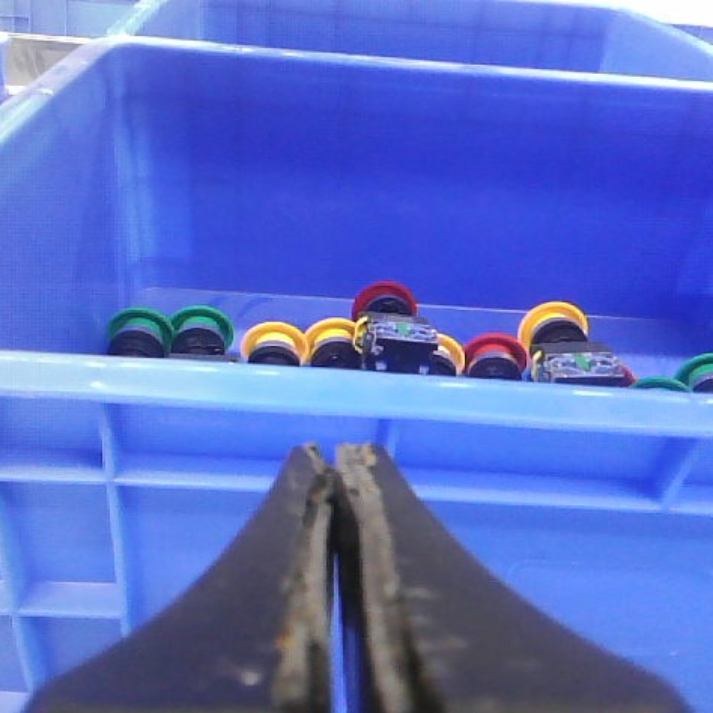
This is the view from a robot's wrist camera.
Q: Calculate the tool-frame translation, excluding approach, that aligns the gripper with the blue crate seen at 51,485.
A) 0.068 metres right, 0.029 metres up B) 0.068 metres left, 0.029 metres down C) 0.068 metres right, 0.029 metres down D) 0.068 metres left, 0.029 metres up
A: B)
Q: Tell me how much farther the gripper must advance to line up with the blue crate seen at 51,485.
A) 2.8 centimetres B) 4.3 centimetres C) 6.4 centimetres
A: C)
